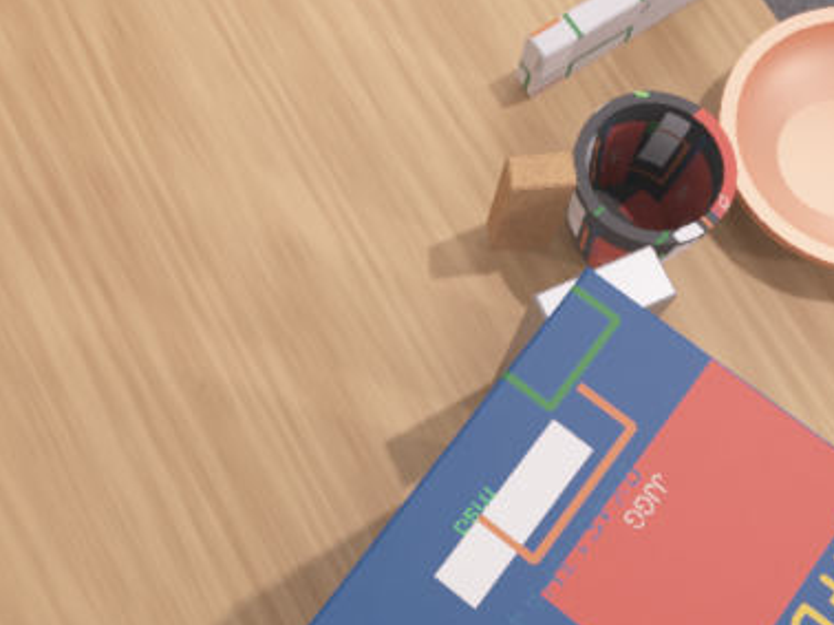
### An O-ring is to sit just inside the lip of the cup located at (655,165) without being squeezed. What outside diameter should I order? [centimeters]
4.0

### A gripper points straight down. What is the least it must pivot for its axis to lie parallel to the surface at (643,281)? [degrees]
90

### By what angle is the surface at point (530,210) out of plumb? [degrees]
0

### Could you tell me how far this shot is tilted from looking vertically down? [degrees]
16

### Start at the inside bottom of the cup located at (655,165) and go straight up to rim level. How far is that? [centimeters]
5.0

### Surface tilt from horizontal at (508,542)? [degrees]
0

